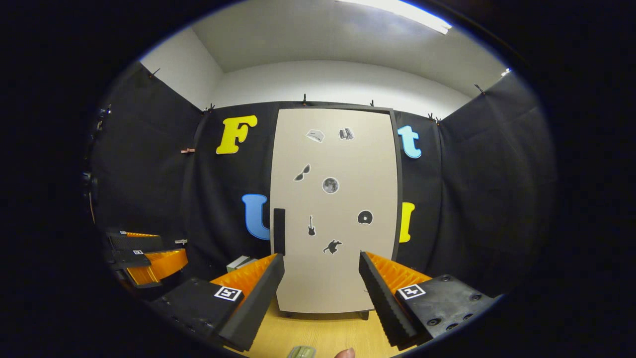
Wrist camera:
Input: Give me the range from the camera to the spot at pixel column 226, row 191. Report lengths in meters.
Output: The spot at pixel column 226, row 191 is at a depth of 0.909 meters.
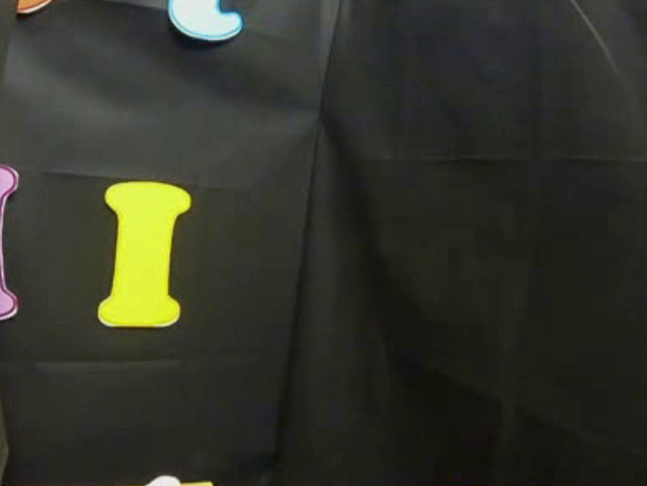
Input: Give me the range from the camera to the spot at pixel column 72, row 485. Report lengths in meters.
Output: The spot at pixel column 72, row 485 is at a depth of 0.977 meters.
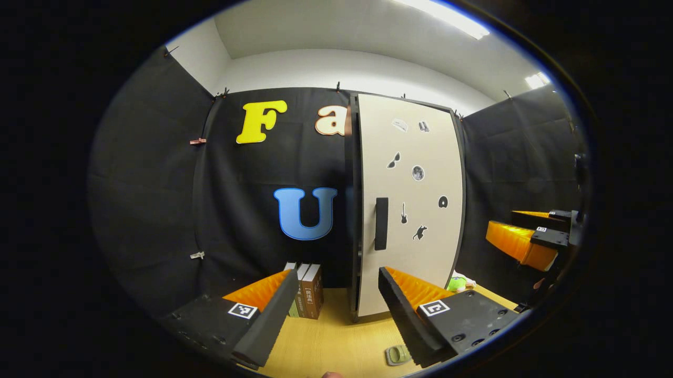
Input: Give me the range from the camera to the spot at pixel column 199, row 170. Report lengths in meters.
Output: The spot at pixel column 199, row 170 is at a depth of 0.687 meters.
